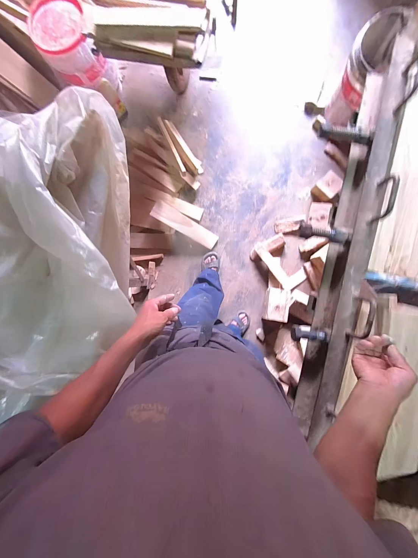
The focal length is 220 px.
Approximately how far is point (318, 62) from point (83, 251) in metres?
1.793

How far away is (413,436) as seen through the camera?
1.988ft

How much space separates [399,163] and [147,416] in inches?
35.80

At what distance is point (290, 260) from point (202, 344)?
44.44 inches

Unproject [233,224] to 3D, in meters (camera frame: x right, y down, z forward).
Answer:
(0.158, -0.352, 1.403)

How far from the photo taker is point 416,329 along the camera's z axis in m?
0.602

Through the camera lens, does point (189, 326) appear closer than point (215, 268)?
Yes

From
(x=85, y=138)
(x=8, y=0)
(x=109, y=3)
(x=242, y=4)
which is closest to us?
(x=85, y=138)

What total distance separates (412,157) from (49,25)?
5.655ft

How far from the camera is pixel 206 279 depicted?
1237 mm

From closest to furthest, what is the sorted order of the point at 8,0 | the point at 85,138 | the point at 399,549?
1. the point at 399,549
2. the point at 85,138
3. the point at 8,0

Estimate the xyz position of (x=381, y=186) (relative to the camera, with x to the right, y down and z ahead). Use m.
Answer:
(0.465, -0.249, 0.583)

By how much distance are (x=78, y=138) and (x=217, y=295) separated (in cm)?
82.3

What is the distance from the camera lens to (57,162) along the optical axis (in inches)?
19.72

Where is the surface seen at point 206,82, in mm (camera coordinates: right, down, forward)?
(-13, -1244, 1375)

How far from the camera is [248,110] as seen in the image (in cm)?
137.1

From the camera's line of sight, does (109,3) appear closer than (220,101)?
Yes

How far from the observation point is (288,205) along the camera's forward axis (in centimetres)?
135.2

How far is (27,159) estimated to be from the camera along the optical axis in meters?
0.434

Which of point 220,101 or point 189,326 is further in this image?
point 220,101

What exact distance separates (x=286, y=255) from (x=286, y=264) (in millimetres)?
56

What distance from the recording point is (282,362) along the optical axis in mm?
1336

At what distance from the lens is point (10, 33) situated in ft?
3.779
